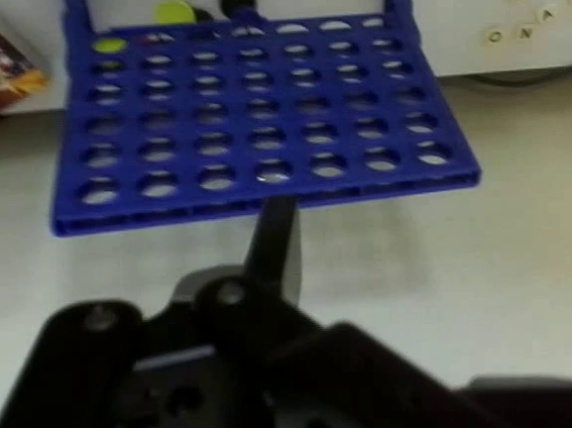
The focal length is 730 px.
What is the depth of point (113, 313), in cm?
10.8
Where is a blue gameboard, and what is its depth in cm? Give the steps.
Location: (239, 126)
Endpoints: (68, 96), (422, 52)
Size in pixels = √((422 − 68)² + (96 − 52)²) = 357 px
Actual size ≈ 24.3 cm
Distance = focal length × actual size ÷ size in pixels = 730 × 24.3 ÷ 357 = 49.7 cm
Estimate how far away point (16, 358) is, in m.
0.516
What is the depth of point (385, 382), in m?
0.088
